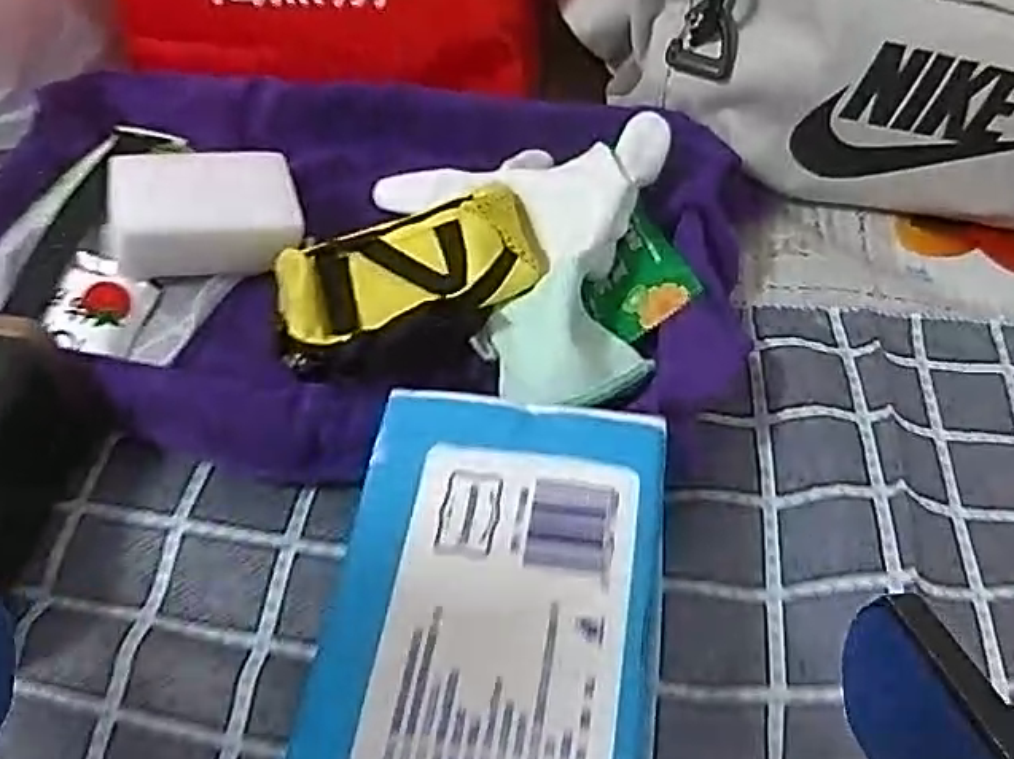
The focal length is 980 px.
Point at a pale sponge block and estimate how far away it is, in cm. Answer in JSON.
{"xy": [185, 212], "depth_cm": 40.9}
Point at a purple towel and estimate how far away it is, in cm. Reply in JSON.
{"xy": [230, 398], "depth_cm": 34.3}
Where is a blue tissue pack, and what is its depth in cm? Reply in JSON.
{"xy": [468, 750], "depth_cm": 22.7}
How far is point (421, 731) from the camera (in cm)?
23.0
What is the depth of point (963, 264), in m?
0.434
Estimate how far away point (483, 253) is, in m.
0.384
